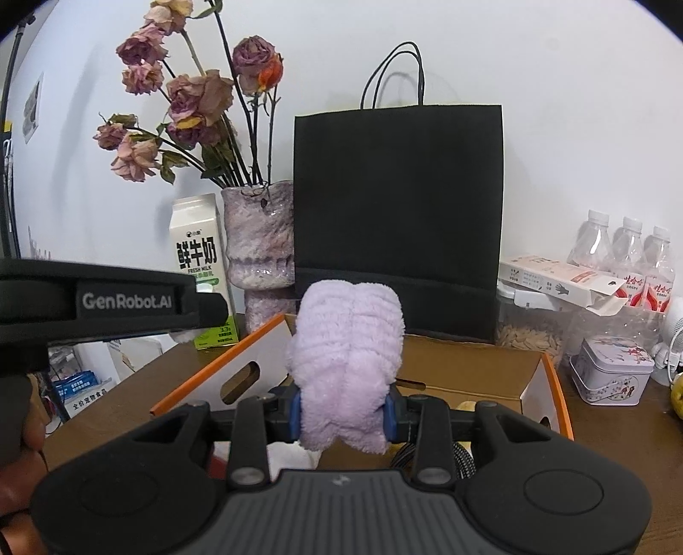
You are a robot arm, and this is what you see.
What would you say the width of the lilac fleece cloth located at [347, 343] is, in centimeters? approximately 4.4 cm
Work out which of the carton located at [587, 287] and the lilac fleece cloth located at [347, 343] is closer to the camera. the lilac fleece cloth
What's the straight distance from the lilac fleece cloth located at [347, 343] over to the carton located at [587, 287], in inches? approximately 10.9 in
